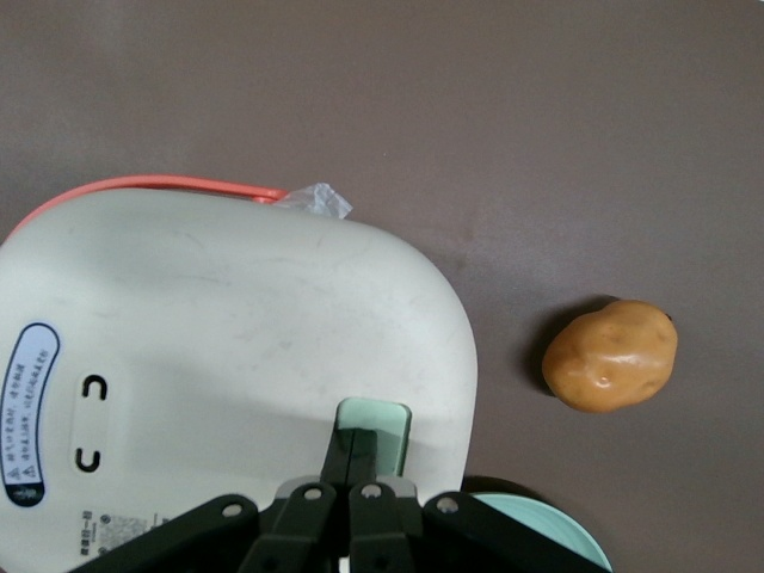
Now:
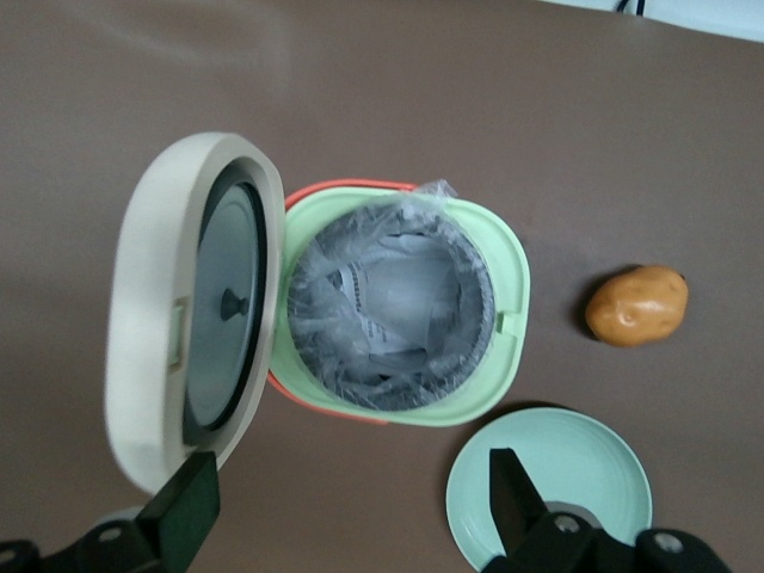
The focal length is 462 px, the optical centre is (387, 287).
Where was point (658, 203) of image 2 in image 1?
[636, 214]
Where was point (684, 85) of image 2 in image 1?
[674, 55]
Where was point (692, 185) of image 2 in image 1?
[680, 191]
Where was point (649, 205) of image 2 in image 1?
[626, 217]
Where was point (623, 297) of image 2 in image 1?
[597, 349]
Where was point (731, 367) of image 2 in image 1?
[718, 426]
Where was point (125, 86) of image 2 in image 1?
out of view
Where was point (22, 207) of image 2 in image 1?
out of view
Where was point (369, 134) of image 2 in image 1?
[242, 102]
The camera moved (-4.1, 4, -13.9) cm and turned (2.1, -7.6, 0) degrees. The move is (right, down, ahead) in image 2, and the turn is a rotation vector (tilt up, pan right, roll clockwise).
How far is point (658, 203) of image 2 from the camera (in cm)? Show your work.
In image 1: (636, 214)
Lens distortion: small
Without the rotation = (636, 214) rotated by (-2.1, 7.6, 0) degrees = (720, 226)
Disparity in x = 720 - 658 = 62 px
Pixels from centre = 720 - 387 = 333 px
Depth = (focal length · move right - pixels from centre · move ahead) / disparity = (462 · (-4.1) - 333 · (-13.9)) / 62 = (-1894.2 - (-4628.7)) / 62 = 2734.5 / 62 = 44.1 cm
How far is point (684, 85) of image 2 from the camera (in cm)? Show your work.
In image 1: (674, 55)
Lens distortion: small
Without the rotation = (674, 55) rotated by (-2.1, 7.6, 0) degrees = (760, 54)
Disparity in x = 760 - 684 = 76 px
Pixels from centre = 760 - 387 = 373 px
Depth = (focal length · move right - pixels from centre · move ahead) / disparity = (462 · (-4.1) - 373 · (-13.9)) / 76 = (-1894.2 - (-5184.7)) / 76 = 3290.5 / 76 = 43.3 cm
